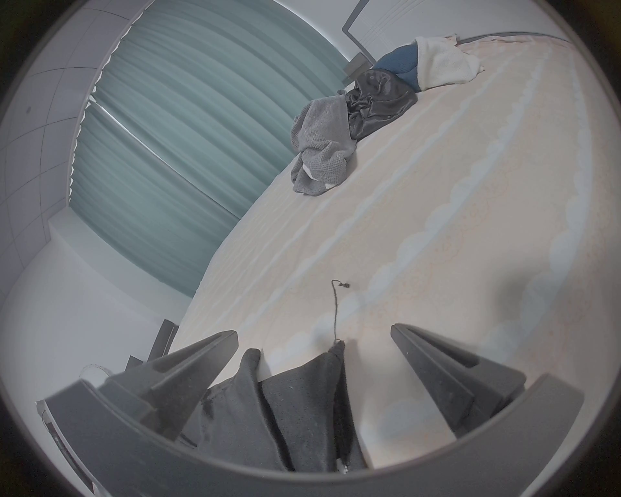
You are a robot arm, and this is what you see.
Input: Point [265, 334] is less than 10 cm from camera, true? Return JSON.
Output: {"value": false}
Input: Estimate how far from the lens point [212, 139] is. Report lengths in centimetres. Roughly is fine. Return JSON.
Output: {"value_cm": 114}
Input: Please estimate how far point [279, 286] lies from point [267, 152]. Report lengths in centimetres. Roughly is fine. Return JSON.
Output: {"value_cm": 141}
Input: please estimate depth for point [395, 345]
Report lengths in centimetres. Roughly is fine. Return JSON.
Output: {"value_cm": 8}
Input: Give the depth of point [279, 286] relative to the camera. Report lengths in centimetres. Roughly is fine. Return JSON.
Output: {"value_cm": 20}
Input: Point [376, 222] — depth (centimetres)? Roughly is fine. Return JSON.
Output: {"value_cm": 14}
